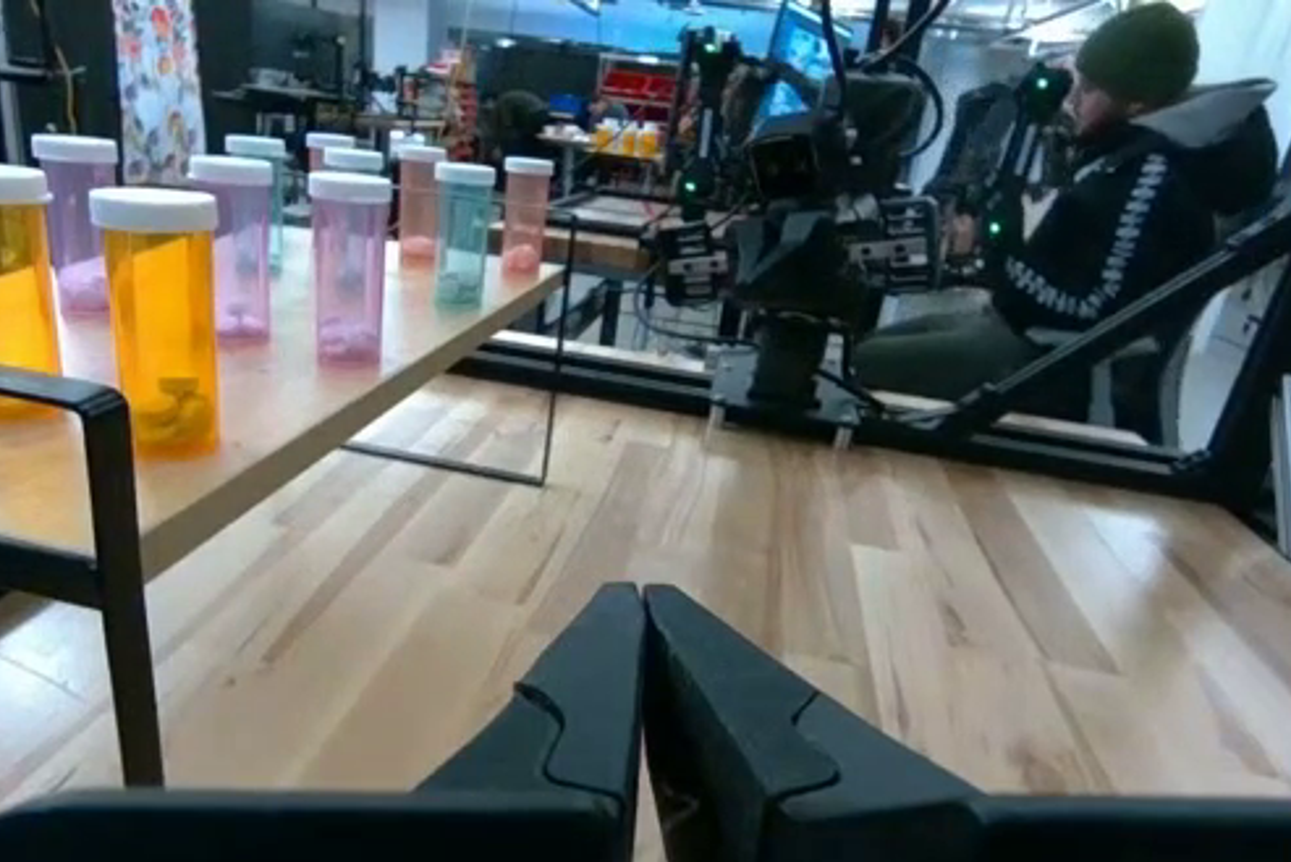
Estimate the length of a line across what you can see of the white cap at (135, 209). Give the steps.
True span ≈ 3.0 cm
Opposite edges: (90, 209), (216, 209)
Span in pixels = 216 − 90 = 126 px
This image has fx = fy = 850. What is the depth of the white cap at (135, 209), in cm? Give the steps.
Depth = focal length × true span ÷ span in pixels = 850 × 3.0 ÷ 126 = 20.2 cm
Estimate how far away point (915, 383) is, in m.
0.769
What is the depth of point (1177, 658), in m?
0.463
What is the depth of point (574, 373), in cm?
78.7
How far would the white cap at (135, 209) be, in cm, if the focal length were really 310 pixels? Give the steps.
Depth = focal length × true span ÷ span in pixels = 310 × 3.0 ÷ 126 = 7.4 cm
